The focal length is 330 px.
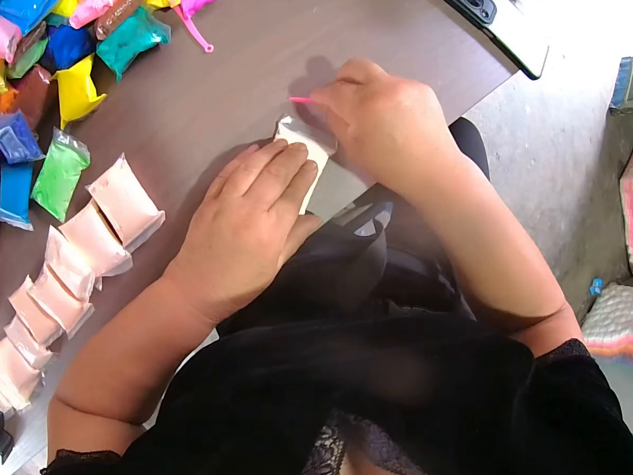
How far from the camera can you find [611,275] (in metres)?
1.439

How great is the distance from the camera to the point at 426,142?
0.697 ft

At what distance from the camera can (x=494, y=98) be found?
3.424 ft

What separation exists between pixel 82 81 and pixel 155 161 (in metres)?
0.106

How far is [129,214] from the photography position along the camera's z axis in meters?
0.253

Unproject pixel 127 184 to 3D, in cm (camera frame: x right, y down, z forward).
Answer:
(-16.3, -4.6, 24.6)

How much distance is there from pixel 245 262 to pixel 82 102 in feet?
0.672

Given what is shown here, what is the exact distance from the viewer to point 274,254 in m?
0.242

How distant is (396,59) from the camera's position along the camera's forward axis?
0.936 feet

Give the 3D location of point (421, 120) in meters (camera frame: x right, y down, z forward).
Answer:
(0.073, -0.081, 0.209)

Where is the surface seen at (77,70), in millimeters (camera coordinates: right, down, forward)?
(-211, -147, 202)

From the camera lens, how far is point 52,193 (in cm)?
23.0

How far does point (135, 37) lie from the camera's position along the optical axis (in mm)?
218

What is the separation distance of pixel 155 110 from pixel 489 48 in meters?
0.369

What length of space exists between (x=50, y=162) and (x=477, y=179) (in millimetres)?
376

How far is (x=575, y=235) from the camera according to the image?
1.248m

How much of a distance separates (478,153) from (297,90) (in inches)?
13.74
